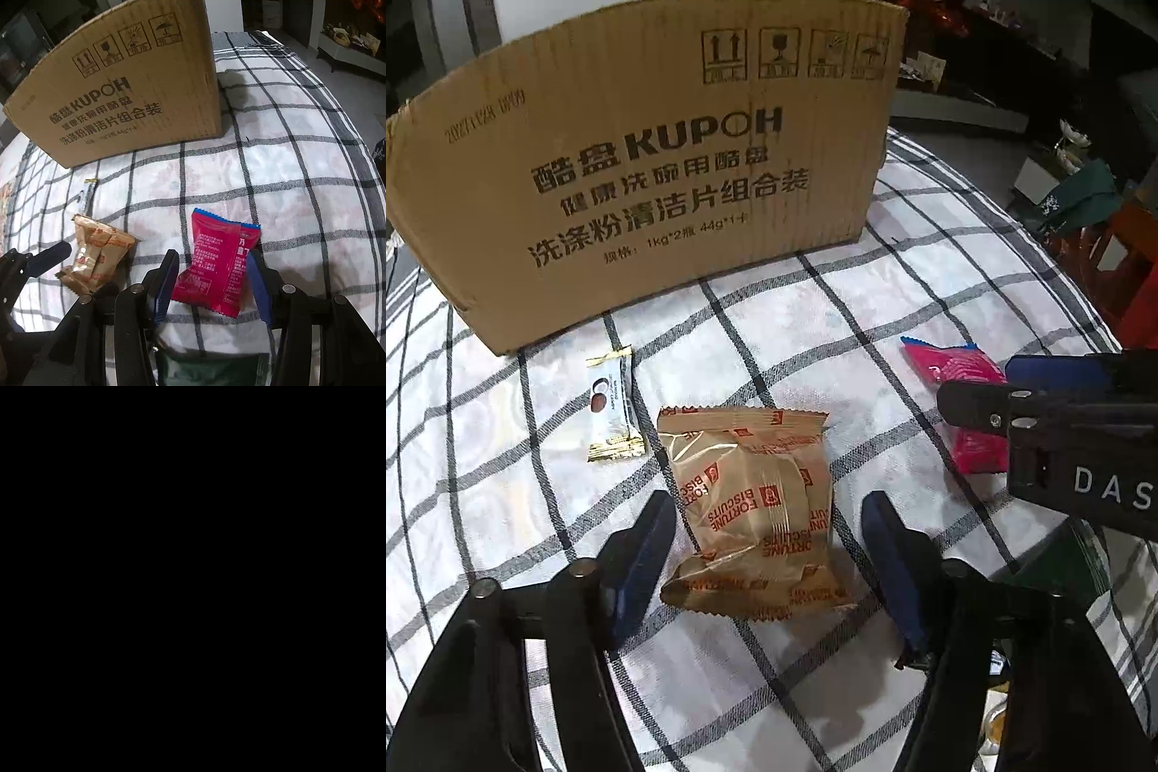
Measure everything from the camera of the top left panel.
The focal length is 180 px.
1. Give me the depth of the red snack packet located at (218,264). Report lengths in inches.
4.6 inches
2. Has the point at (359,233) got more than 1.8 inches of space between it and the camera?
Yes
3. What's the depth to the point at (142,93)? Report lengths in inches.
5.1 inches
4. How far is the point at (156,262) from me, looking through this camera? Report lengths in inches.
6.0 inches
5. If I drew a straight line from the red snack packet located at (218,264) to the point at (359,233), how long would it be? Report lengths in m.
0.136 metres
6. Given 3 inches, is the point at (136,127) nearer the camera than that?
No
